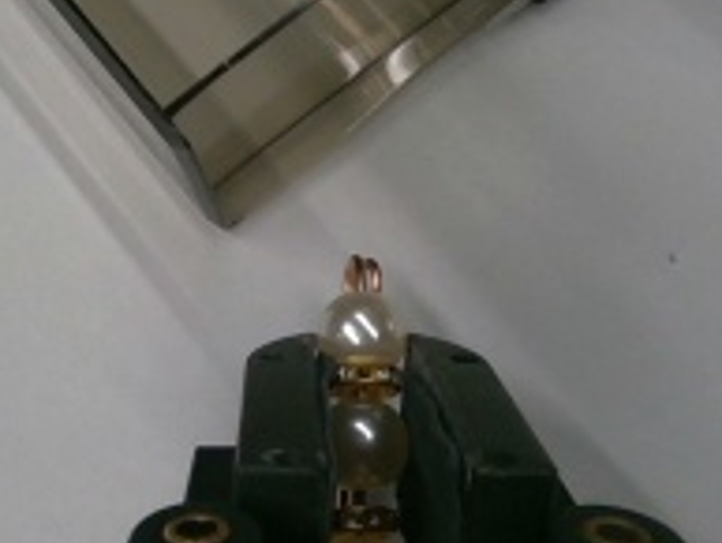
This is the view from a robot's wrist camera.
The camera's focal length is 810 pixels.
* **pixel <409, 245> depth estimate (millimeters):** 128
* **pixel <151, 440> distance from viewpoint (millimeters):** 115
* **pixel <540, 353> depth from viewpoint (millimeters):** 124
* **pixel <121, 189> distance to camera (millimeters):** 127
